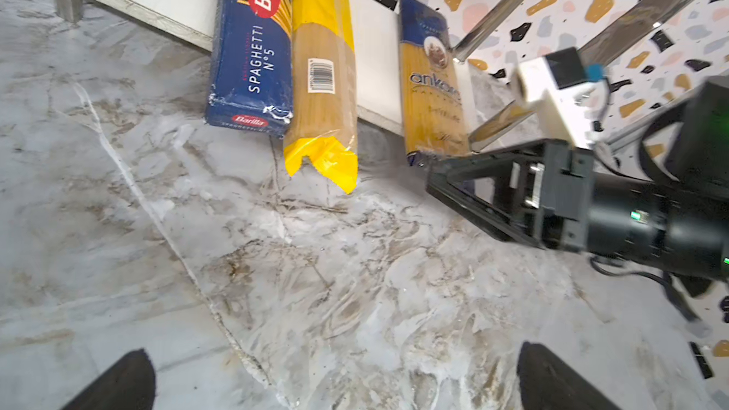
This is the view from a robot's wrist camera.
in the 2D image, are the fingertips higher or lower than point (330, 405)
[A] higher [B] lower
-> A
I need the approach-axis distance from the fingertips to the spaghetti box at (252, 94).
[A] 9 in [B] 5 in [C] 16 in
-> A
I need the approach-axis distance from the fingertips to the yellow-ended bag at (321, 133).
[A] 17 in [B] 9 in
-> B
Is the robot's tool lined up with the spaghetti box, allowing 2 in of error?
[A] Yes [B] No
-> B
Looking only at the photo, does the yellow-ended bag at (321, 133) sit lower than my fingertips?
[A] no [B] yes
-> A
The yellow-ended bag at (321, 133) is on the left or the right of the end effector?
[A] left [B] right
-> A
